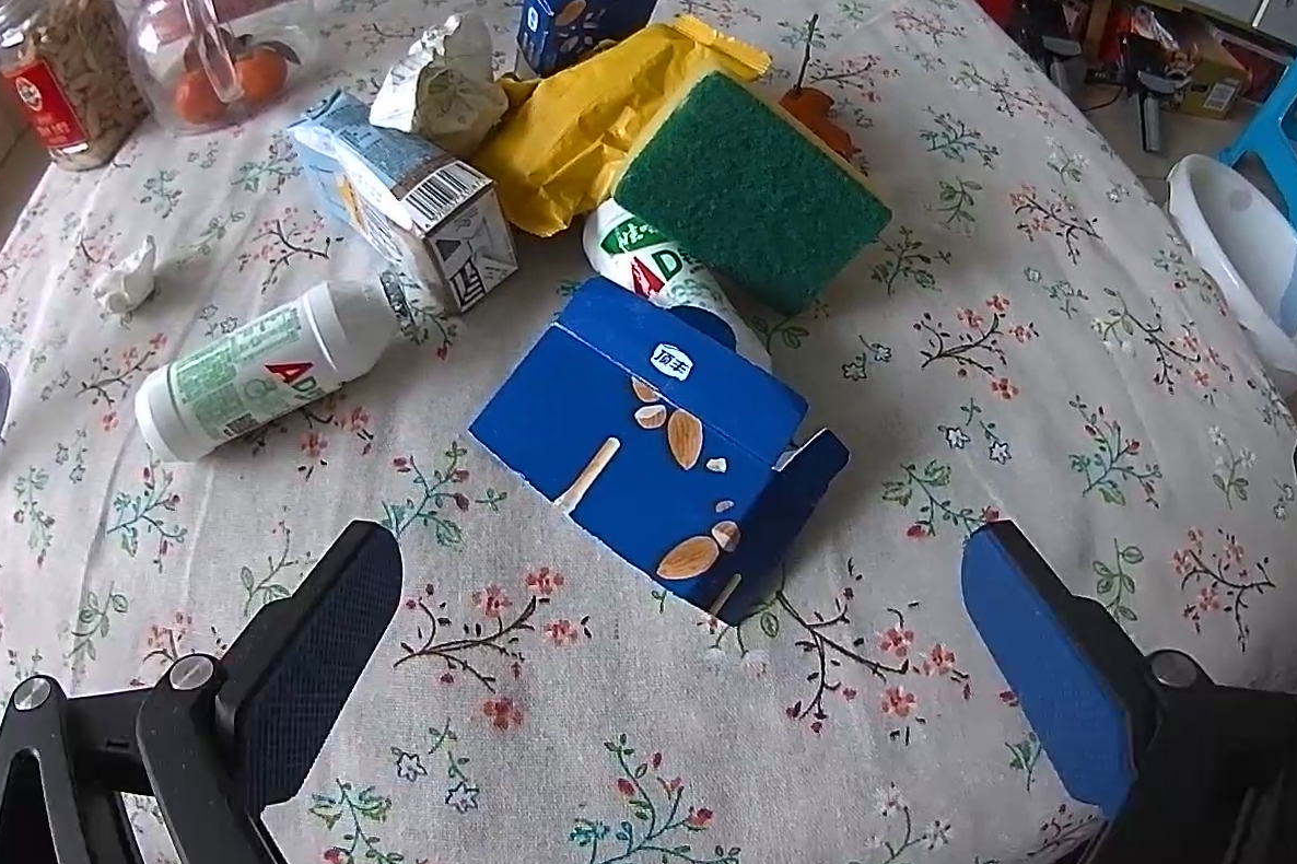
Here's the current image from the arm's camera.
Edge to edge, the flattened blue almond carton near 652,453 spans 7 centimeters.
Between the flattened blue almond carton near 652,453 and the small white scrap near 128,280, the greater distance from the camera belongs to the small white scrap.
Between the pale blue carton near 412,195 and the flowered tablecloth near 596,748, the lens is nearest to the flowered tablecloth.
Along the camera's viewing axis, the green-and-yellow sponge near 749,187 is 21 centimeters out.
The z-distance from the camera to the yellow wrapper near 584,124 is 24 centimeters.
